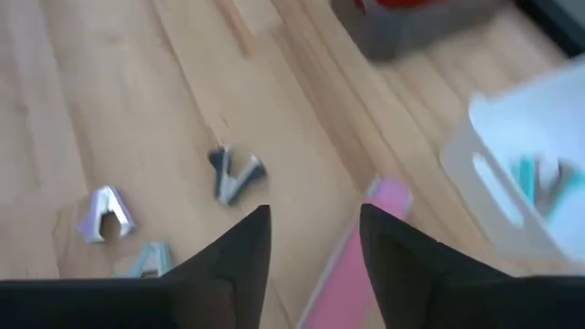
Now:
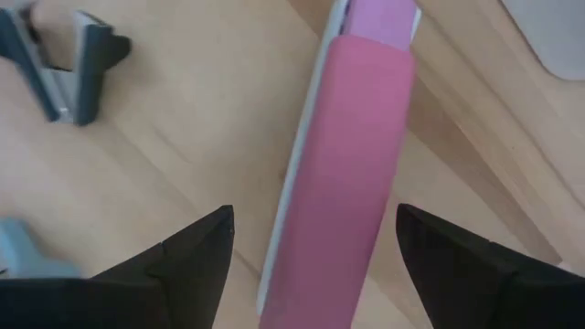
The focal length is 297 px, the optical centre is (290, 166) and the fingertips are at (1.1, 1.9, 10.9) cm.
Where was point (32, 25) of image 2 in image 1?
[229, 156]
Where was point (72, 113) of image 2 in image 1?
[227, 199]
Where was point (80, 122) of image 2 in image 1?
[228, 204]
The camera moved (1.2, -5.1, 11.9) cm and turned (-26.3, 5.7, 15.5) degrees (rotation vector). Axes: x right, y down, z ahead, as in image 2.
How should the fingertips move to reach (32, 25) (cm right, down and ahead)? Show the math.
In image 1: (229, 156)
Lens distortion: small
Corrected for the turn = (229, 156) rotated by (26.3, -5.7, -15.5) degrees = (167, 31)
Disparity in x = 167 - 32 = 135 px
Pixels from centre = 167 - 290 = -123 px
Depth = (focal length × move right - pixels from centre × move ahead) / disparity = (297 × 1.2 - (-123) × 11.9) / 135 = (356.4 - (-1463.7)) / 135 = 1820.1 / 135 = 13.5 cm
Right of the camera = (x - centre x) × depth / focal length = (32 - 290) × 13.5 / 297 = -11.7 cm
Down from the camera = (y - centre y) × depth / focal length = (25 - 166) × 13.5 / 297 = -6.4 cm
From the fingertips = (right, down, depth) - fingertips = (-11.7, -6.4, 13.5) - (1.1, 1.9, 10.9) = (-12.8, -8.3, 2.6) cm
Is that point where the fingertips would close? no
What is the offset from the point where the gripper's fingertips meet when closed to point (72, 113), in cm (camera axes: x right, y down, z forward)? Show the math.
In image 1: (227, 199)
Lens distortion: small
Corrected for the turn = (227, 199) rotated by (26.3, -5.7, -15.5) degrees = (184, 81)
Disparity in x = 184 - 72 = 112 px
Pixels from centre = 184 - 290 = -106 px
Depth = (focal length × move right - pixels from centre × move ahead) / disparity = (297 × 1.2 - (-106) × 11.9) / 112 = (356.4 - (-1261.4)) / 112 = 1617.8 / 112 = 14.4 cm
Right of the camera = (x - centre x) × depth / focal length = (72 - 290) × 14.4 / 297 = -10.6 cm
Down from the camera = (y - centre y) × depth / focal length = (113 - 166) × 14.4 / 297 = -2.6 cm
From the fingertips = (right, down, depth) - fingertips = (-10.6, -2.6, 14.4) - (1.1, 1.9, 10.9) = (-11.7, -4.5, 3.5) cm
Is that point where the fingertips would close? no
